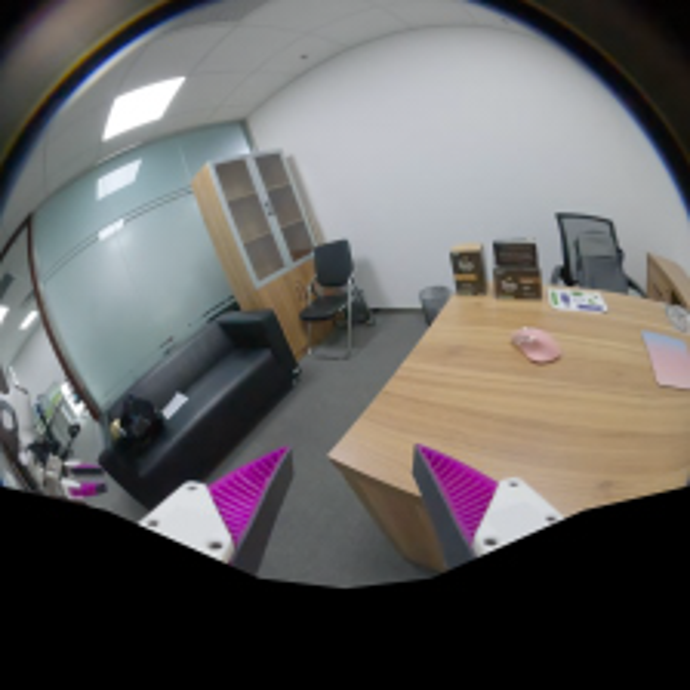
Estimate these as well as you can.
Input: Can you tell me which is farther away, the wooden cabinet near (x=260, y=232) or the black sofa near (x=192, y=401)?
Output: wooden cabinet
Input: Which one's further back, the point at (x=491, y=217) or the long wooden table near (x=494, y=386)?
Output: point at (x=491, y=217)
Input: distance camera the point at (x=531, y=235)
Use mm. No need to be exact. Just the number.
Output: 1430
Input: does the point at (x=247, y=337) sit further than 3000 mm away from the lens
Output: No.
Input: hey which is further back, the point at (x=411, y=355) or the point at (x=565, y=352)
Output: point at (x=411, y=355)
